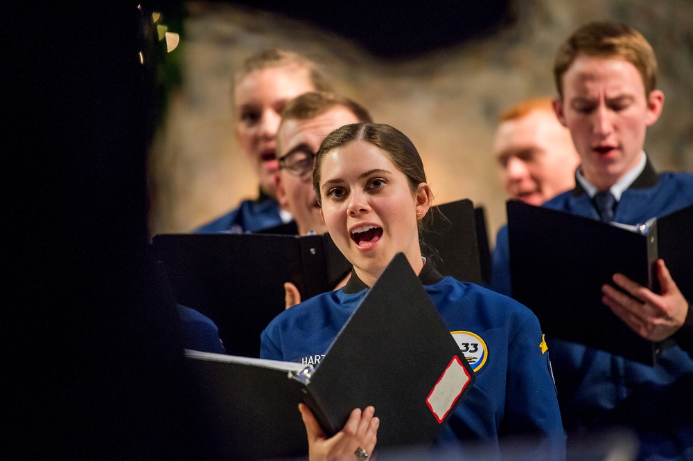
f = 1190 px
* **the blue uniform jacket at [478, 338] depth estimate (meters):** 1.59
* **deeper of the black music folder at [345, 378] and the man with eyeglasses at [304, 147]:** man with eyeglasses
